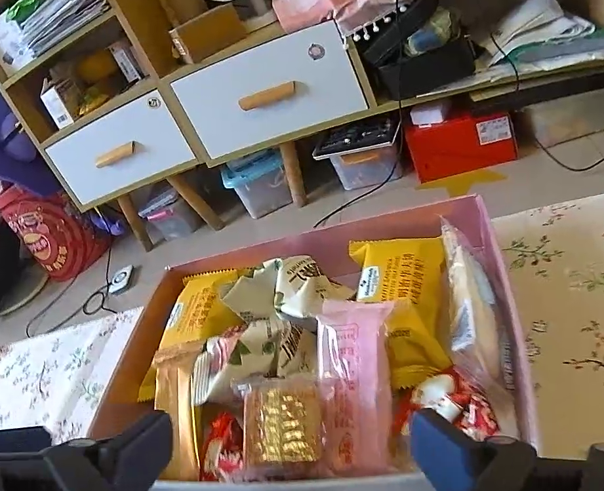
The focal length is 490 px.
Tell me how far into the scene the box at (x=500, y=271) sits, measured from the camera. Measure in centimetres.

Around 25.1 centimetres.

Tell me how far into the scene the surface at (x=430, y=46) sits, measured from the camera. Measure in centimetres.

Around 83.7 centimetres.

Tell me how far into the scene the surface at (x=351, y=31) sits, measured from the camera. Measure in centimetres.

Around 86.3 centimetres.

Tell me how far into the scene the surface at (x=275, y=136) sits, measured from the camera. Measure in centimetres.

Around 102.0 centimetres.

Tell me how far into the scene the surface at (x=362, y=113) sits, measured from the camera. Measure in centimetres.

Around 96.8 centimetres.

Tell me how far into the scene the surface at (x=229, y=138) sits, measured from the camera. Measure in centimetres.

Around 103.3 centimetres.

